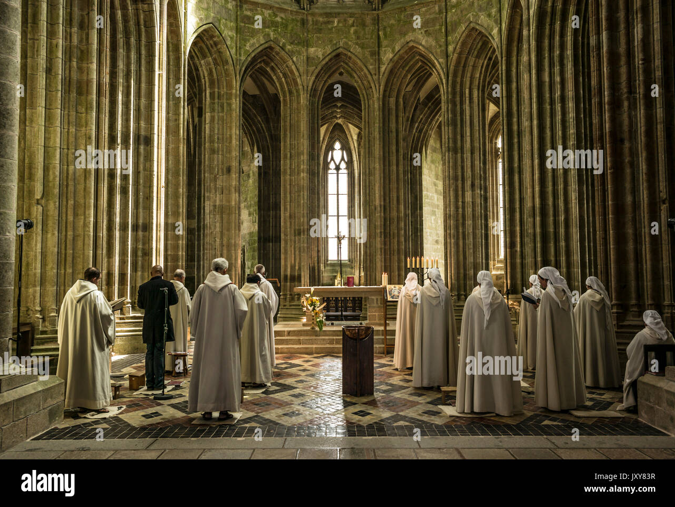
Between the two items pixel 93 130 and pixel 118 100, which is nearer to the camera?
pixel 93 130

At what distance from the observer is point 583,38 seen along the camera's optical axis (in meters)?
11.6

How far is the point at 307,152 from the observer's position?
57.1ft

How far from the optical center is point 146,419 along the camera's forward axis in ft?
18.3

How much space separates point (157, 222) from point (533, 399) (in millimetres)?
9061

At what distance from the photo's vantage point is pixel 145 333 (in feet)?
22.7

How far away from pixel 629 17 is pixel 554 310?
526 cm

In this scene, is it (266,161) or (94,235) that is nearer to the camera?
(94,235)

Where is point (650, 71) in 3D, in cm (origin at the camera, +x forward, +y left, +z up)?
(736, -463, 269)

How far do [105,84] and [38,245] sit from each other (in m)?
3.88

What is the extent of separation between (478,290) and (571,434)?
181 centimetres

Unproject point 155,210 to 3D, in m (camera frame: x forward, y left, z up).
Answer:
(11.69, 4.28, 1.00)

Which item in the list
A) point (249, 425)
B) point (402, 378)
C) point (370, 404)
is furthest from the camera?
point (402, 378)

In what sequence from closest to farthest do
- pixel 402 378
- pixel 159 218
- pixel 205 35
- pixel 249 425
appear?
pixel 249 425, pixel 402 378, pixel 159 218, pixel 205 35

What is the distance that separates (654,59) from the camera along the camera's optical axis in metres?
7.35

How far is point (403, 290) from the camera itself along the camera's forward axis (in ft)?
29.3

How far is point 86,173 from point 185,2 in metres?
7.39

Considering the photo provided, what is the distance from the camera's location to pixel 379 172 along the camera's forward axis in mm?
17419

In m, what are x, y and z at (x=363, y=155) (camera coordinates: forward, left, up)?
(17.76, -0.94, 3.48)

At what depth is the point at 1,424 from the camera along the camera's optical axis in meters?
4.42

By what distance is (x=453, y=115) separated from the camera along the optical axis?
1674 cm

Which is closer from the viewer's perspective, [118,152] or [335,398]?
[335,398]

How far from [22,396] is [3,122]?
2.66m
